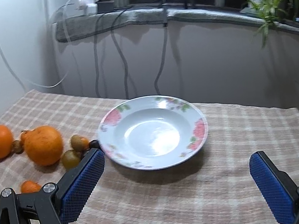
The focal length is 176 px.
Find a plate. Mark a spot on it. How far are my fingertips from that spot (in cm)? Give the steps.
Where the fingertips would meet: pixel (177, 149), depth ~ 12.9 cm
Plate: pixel (200, 128), depth ~ 28.4 cm
Ahead = object depth - fingertip depth = 28.4 - 12.9 = 15.5 cm
Right of the fingertips ~ 3.9 cm
Down from the fingertips ~ 0.8 cm
Straight-line distance = sqrt(ahead**2 + right**2 + down**2) = sqrt(15.5**2 + 3.9**2 + 0.8**2) = 16.0 cm
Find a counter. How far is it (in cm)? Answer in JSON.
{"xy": [174, 221], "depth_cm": 17.6}
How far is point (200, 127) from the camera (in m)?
0.285
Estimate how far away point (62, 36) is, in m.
0.498
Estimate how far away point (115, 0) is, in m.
1.057
